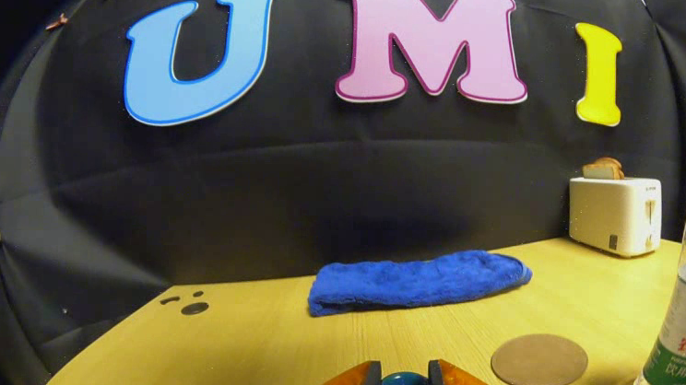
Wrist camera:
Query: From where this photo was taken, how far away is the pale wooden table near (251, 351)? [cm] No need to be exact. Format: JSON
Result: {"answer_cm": 30}
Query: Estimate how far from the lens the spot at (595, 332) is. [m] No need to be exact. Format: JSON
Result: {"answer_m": 0.19}
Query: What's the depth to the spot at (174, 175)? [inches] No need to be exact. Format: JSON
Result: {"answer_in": 18}
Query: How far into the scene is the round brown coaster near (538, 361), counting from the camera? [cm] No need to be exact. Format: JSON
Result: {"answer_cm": 18}
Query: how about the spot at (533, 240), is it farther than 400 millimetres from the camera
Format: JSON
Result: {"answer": true}
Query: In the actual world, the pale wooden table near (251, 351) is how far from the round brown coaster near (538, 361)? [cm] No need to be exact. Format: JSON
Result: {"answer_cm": 31}
